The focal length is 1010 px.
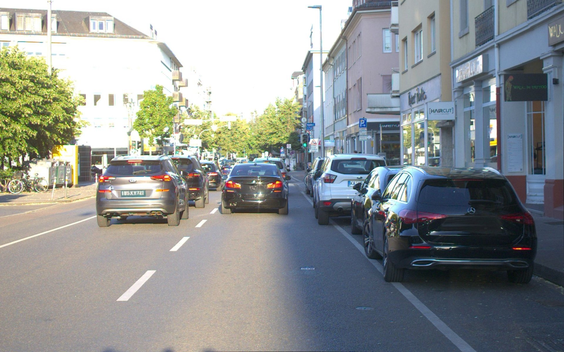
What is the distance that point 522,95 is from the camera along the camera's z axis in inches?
865

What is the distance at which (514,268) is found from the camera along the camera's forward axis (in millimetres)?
11606

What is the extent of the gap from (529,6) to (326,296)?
14.9 m

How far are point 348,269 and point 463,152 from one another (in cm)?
1999

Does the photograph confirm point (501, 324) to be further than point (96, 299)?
No

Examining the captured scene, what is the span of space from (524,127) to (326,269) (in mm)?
13608

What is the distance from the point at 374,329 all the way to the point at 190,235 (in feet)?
37.3

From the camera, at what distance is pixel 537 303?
440 inches

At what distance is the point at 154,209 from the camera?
74.2 feet

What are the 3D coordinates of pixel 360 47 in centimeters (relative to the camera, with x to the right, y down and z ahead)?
(591, -914, 7409)

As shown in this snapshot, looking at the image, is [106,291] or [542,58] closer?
[106,291]

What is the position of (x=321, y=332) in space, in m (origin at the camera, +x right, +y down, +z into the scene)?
(0.38, 1.45, 9.16)

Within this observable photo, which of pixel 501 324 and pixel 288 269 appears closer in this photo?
pixel 501 324

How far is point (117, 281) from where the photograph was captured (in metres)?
12.9

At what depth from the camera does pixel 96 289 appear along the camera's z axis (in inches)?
475

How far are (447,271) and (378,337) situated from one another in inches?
139

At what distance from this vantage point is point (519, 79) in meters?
22.0

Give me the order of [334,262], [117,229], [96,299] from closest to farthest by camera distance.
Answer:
[96,299], [334,262], [117,229]

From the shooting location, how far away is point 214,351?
8.17 m

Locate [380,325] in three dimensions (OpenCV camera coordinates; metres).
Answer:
(0.95, 1.45, 9.58)

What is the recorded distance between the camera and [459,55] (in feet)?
117

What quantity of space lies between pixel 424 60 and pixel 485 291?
104 feet

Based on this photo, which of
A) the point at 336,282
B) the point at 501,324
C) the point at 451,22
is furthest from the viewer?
the point at 451,22
